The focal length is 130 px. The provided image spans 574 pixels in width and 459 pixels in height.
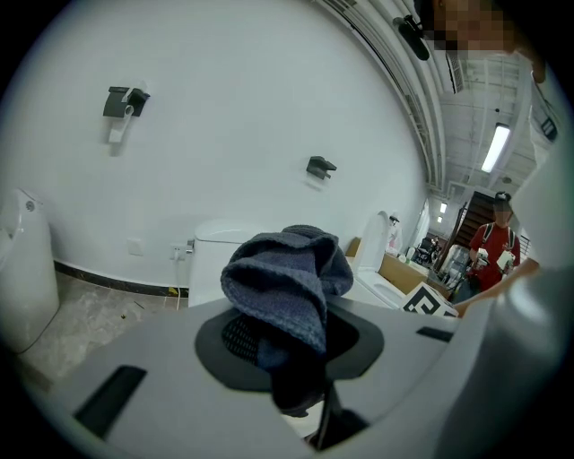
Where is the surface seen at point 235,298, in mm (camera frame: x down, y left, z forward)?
(41, 29, 69)

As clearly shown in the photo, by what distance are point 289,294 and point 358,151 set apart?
4.261 feet

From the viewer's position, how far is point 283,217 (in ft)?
2.856

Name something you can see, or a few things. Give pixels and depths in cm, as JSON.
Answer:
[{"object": "cloth", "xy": [288, 278], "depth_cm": 7.3}]

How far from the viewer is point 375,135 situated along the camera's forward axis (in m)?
1.028

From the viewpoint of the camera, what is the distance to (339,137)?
85.2 cm

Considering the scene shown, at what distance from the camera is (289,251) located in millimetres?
92

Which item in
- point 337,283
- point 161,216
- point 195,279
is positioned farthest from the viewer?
point 161,216

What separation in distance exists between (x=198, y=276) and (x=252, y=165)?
573 mm

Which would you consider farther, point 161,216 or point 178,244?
point 178,244

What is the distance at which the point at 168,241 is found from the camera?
1.891 ft

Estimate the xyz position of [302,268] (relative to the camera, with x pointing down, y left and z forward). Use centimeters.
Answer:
(2.6, -1.0, 8.3)

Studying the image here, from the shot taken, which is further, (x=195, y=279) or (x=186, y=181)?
(x=186, y=181)

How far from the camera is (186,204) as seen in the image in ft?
1.869

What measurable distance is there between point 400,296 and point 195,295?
4.188 feet

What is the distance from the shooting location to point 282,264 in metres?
0.081

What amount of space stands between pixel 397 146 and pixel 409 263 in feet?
4.762

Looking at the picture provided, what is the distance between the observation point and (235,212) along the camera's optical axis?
0.708 m
